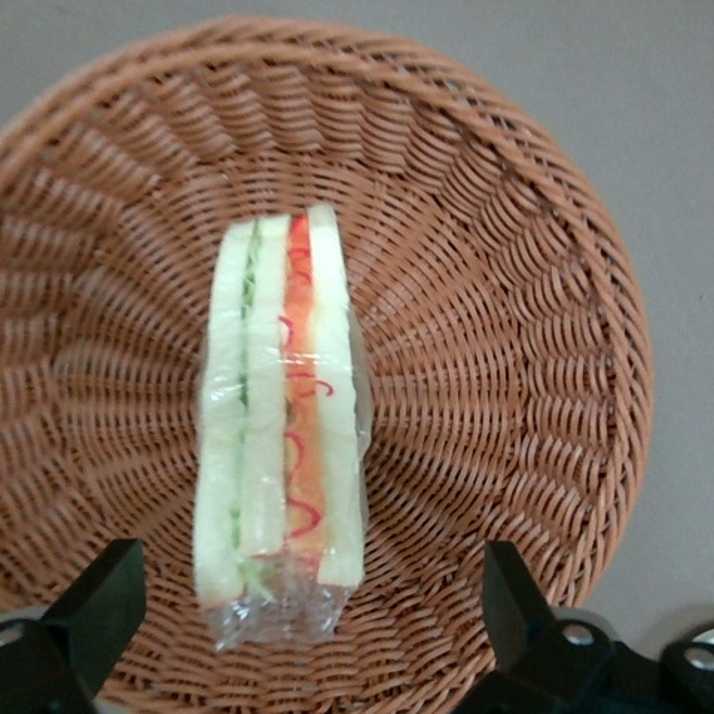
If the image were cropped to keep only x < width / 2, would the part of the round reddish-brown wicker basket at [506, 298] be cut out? yes
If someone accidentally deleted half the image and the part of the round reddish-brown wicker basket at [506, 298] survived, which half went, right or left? left
